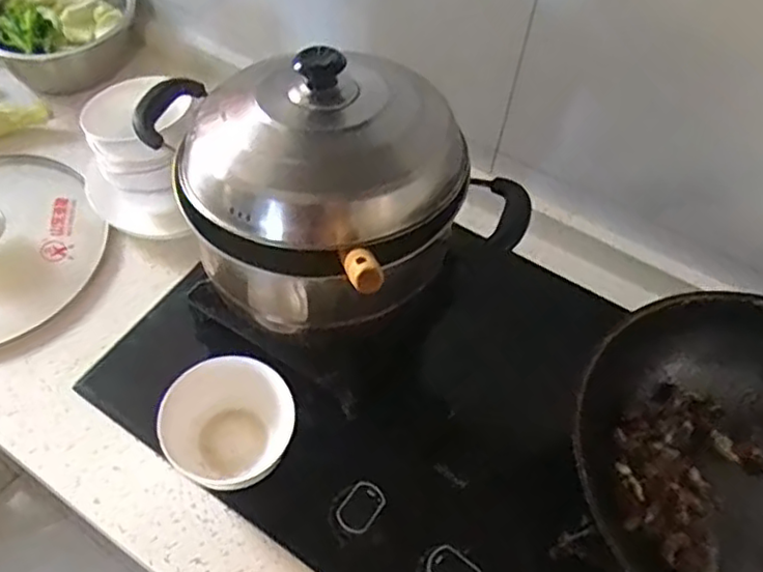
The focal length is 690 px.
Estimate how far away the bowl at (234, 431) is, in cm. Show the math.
Edge pixels: (156, 421), (296, 421)
Physical size ≈ 14.0 cm
Size in the image = 296 - 156 = 140 px
Depth = focal length · physical size / size in the image = 690 · 14.0 / 140 = 69.0 cm
